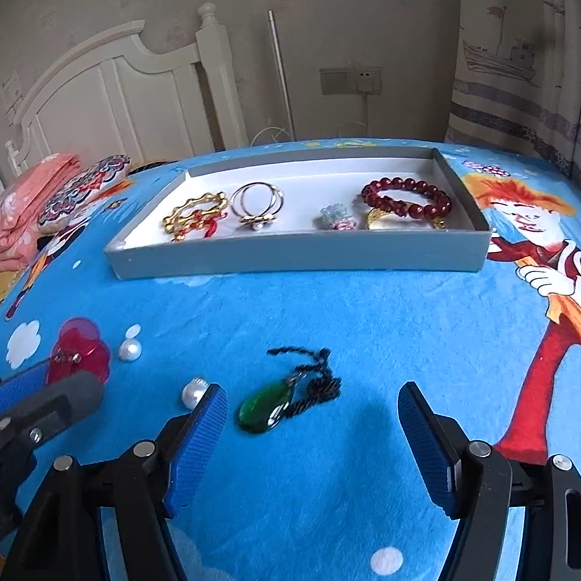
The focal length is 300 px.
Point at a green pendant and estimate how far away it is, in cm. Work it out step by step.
Position in the image: (261, 411)
Opposite edges: (242, 428), (294, 383)
Size in pixels = sqrt((294 - 242)^2 + (428 - 383)^2) = 69 px
Real size: about 3.3 cm
Distance = focal length * real size / size in pixels = 300 * 3.3 / 69 = 14.3 cm
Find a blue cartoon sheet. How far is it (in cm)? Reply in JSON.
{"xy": [312, 521], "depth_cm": 10.1}
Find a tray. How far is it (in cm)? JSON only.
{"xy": [315, 179], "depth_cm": 29.4}
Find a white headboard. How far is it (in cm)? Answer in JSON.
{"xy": [111, 97], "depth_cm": 70.5}
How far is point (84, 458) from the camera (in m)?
0.123
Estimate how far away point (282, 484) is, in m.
0.113
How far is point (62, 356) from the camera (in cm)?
10.5
